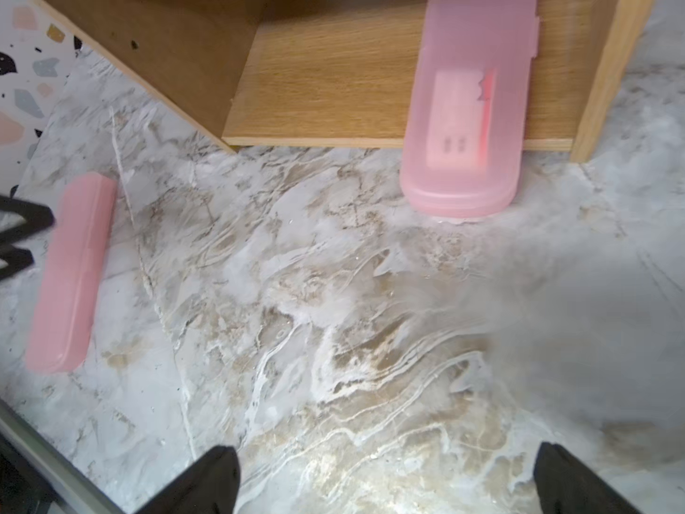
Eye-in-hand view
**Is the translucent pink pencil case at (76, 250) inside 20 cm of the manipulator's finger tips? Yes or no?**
No.

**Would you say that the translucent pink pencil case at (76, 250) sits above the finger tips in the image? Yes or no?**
Yes.

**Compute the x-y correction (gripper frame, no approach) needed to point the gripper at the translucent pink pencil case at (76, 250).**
Left by 35.1 cm, down by 4.1 cm.

